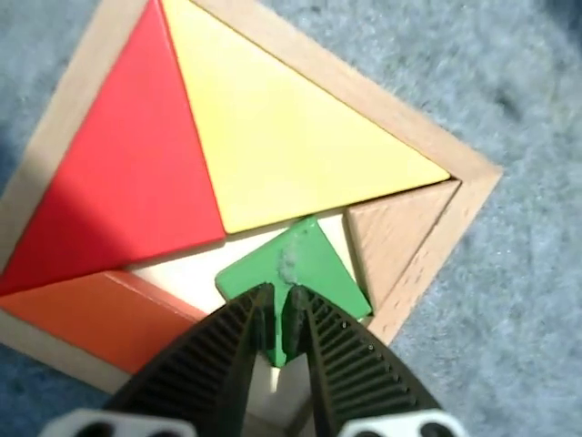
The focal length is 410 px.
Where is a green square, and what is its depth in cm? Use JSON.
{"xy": [300, 257], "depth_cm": 12.4}
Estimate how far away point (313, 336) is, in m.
0.10
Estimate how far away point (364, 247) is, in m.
0.12
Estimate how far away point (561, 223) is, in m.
0.14
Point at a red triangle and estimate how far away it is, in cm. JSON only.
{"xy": [128, 199], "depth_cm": 11.6}
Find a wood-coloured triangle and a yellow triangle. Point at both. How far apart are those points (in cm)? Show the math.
Wood-coloured triangle: at (391, 227), depth ~ 12.4 cm
Yellow triangle: at (289, 152), depth ~ 11.7 cm
Difference in the image plane ~ 3.7 cm
Depth difference = 12.4 - 11.7 = 0.7 cm
Total distance = sqrt(difference in the image plane**2 + depth difference**2) = sqrt(3.7**2 + 0.7**2) = 3.8 cm
